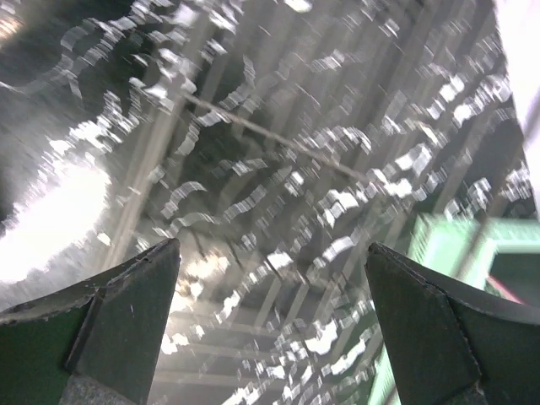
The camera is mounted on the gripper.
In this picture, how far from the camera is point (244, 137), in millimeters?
Point (244, 137) sits about 283 mm away.
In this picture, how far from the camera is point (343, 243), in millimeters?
Point (343, 243) sits about 354 mm away.
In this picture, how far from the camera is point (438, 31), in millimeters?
Point (438, 31) sits about 328 mm away.
